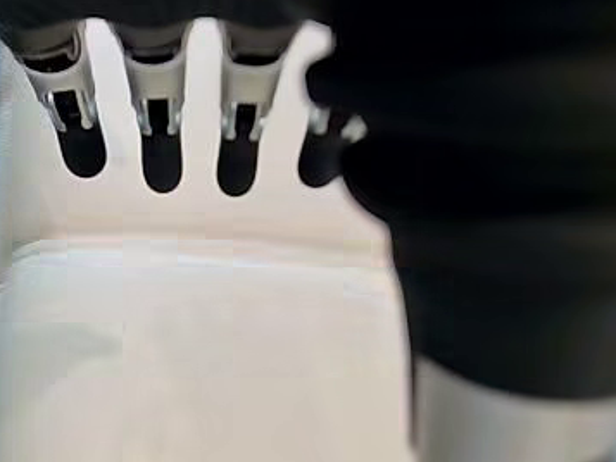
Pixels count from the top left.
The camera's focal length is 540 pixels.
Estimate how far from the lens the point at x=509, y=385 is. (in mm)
Around 68 mm.

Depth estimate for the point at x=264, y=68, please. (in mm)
Around 124 mm.

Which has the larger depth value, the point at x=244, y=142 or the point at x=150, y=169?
The point at x=150, y=169.

